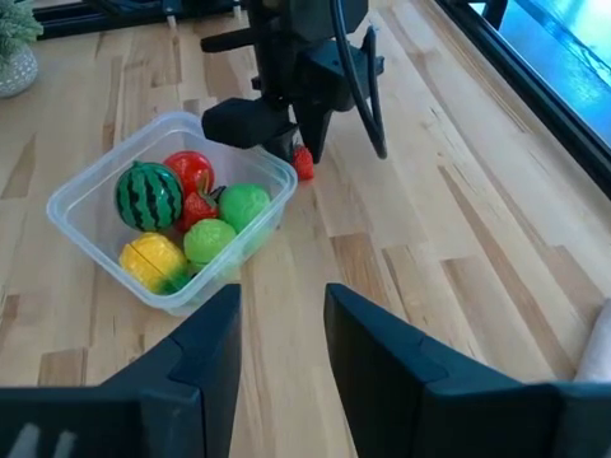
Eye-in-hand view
Where should a robot be, left or right of the dark-striped green watermelon, to pull it away from the side edge of the picture it's nearest?
Answer: right
If the camera turned toward the dark-striped green watermelon and badly overshot, from which edge of the view would the dark-striped green watermelon leave, right or left?
Answer: right
Which way should the gripper move sideways to back away from the red tomato @ [189, 164], left or right, from the camera's view?
Answer: right
If this photo were rotated 90 degrees clockwise, would the red tomato @ [189, 164] end up nearer the bottom or top?
Answer: top
